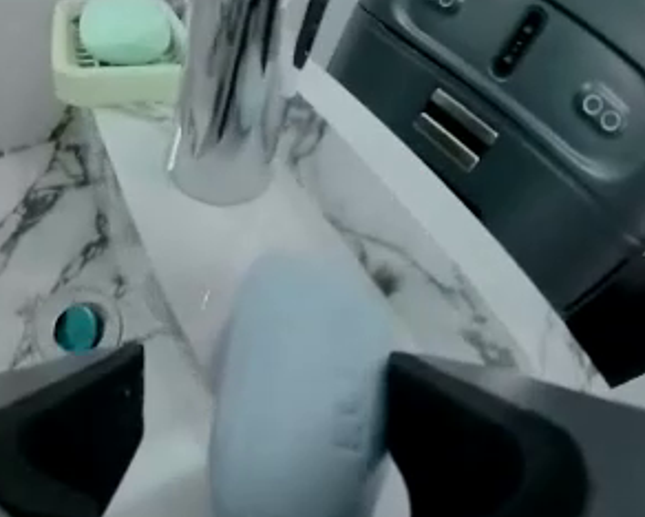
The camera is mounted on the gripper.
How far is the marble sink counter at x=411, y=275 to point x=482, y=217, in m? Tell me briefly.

Somewhere around 0.35 meters.

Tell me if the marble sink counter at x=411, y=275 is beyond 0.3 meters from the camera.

no

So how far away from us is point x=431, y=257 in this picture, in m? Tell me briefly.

That's 0.12 meters.

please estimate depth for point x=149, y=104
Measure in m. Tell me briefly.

0.14 meters.

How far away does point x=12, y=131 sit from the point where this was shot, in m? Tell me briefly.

Maybe 0.21 meters.

